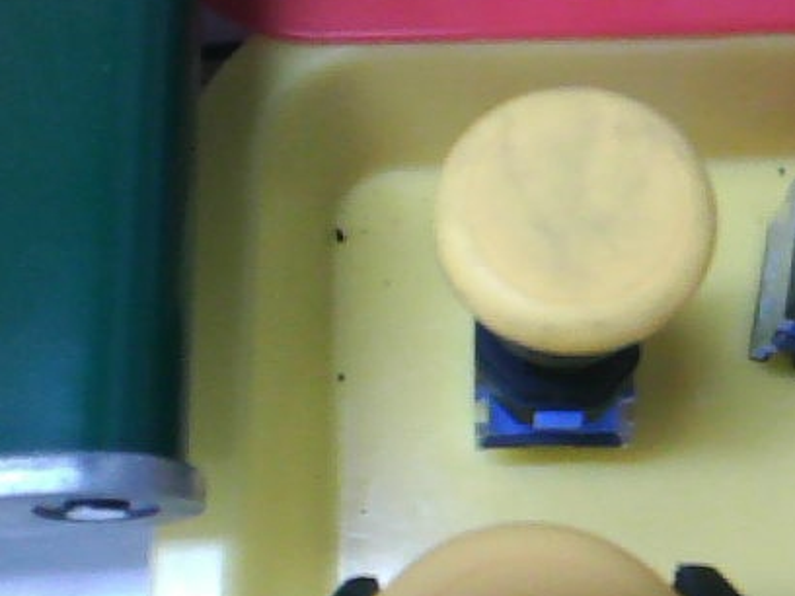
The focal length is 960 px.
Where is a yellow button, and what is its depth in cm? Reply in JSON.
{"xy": [573, 201], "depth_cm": 12.5}
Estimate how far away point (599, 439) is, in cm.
17.6
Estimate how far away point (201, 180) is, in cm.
17.5
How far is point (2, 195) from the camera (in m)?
0.132
